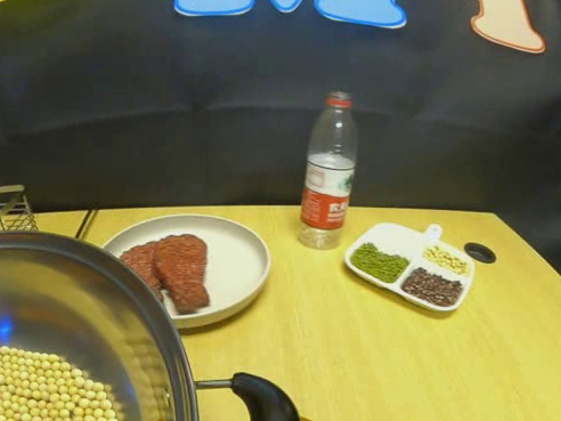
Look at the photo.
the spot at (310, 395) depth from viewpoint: 27 centimeters
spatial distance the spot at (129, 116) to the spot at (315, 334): 43 centimeters
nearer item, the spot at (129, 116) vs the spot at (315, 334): The spot at (315, 334)
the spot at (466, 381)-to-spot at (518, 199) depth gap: 35 centimeters
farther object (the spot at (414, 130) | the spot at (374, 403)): The spot at (414, 130)
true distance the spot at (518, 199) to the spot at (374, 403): 59 centimeters
